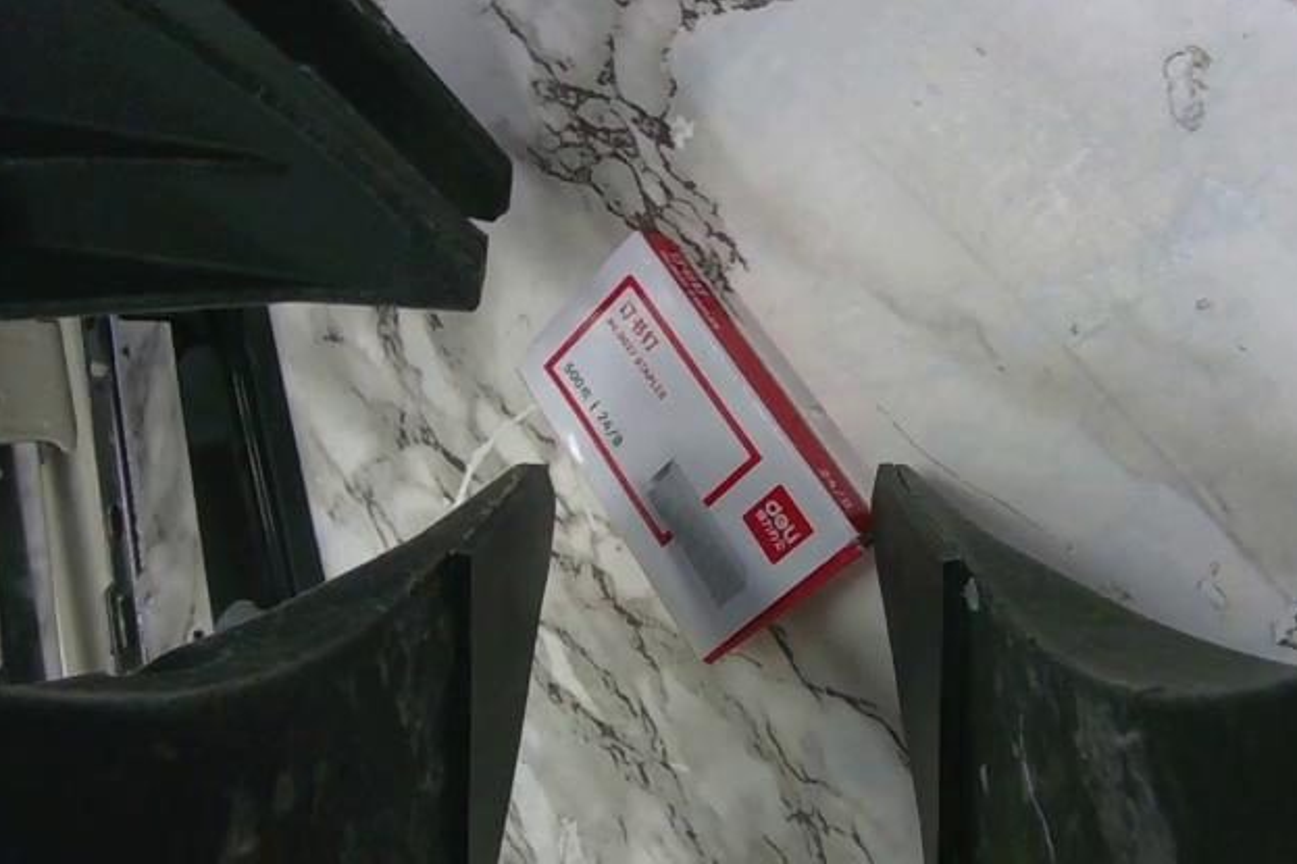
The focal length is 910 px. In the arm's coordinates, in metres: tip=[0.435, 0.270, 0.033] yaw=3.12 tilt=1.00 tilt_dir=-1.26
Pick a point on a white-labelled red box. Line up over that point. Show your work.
White-labelled red box: pixel (696, 432)
Going straight down, the gripper lands at: (742, 480)
Gap right in the image ≈ -0.009 m
Gap up in the image ≈ 0.008 m
Image right, in the arm's axes = (cos(yaw), sin(yaw)) = (cos(3.12), sin(3.12)) = (-1.000, 0.022)
Image up, in the arm's axes = (-sin(yaw), cos(yaw)) = (-0.022, -1.000)
Move = gap right · image right + gap up · image up = -0.009 · (-1.000, 0.022) + 0.008 · (-0.022, -1.000) = (0.009, -0.008) m
Target = tip + move = (0.435, 0.270) + (0.009, -0.008) = (0.444, 0.262) m
Distance to move = √(0.009² + (-0.008)²) = 0.012 m
Lined up to begin with (within 0.02 m)? 0.012 < 0.02, so yes
